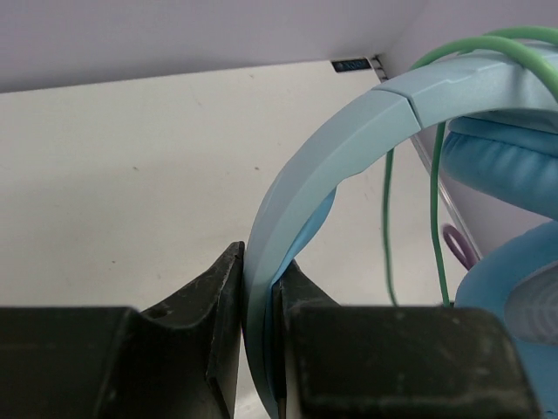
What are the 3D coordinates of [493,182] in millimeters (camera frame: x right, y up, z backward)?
(70, 9, -107)

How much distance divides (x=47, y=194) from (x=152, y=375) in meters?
0.553

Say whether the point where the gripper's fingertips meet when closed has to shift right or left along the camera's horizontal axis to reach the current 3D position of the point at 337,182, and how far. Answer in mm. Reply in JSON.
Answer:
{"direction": "right", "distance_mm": 23}

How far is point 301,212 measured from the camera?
96 millimetres

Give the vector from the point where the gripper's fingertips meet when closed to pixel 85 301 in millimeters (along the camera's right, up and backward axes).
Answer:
(-255, -106, -321)

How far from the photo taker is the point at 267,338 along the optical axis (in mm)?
108

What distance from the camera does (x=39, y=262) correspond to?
468 mm

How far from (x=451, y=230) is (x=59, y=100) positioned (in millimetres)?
785

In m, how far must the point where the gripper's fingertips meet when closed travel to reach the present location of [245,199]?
0.453

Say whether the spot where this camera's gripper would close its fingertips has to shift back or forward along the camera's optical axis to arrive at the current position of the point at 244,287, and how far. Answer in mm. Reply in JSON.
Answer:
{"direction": "back", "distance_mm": 40}

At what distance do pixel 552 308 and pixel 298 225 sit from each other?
120 millimetres

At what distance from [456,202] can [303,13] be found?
532mm

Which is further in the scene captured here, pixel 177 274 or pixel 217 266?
pixel 177 274

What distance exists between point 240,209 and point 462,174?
489 millimetres

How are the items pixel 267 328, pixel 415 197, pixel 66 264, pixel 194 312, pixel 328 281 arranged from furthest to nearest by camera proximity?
pixel 415 197, pixel 328 281, pixel 66 264, pixel 267 328, pixel 194 312

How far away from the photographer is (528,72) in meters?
0.086

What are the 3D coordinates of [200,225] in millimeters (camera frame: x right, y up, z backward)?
(-118, -21, -558)

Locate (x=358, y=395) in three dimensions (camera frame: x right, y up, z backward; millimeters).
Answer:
(7, -15, -29)

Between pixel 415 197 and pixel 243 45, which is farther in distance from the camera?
pixel 415 197

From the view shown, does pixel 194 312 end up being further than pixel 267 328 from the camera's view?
No

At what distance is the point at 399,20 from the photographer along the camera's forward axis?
29.31 inches

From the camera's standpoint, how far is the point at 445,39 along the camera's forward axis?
2.359 feet

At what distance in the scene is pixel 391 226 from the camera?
2.247 feet

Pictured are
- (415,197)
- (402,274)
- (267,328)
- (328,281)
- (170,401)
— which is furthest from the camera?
(415,197)

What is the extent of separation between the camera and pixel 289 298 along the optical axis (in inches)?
3.33

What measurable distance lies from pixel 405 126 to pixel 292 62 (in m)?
0.715

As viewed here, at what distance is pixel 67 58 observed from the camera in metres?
0.513
